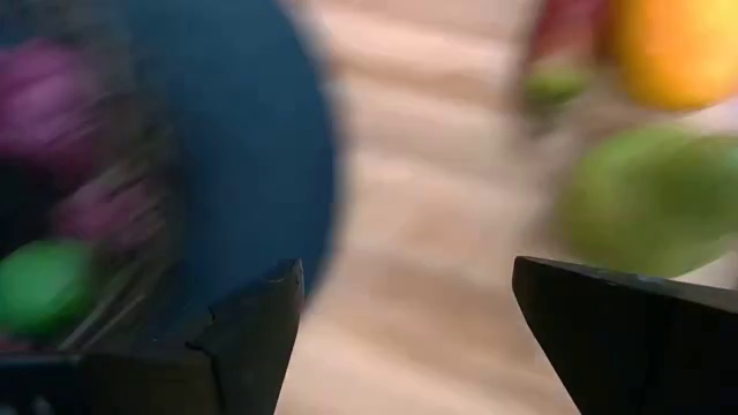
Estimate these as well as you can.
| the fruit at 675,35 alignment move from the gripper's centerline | right: 0.127 m and up: 0.071 m |
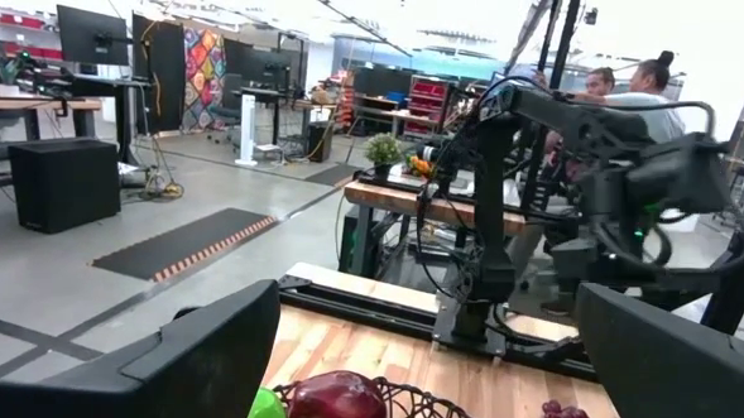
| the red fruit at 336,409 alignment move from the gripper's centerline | left: 0.065 m and down: 0.210 m |
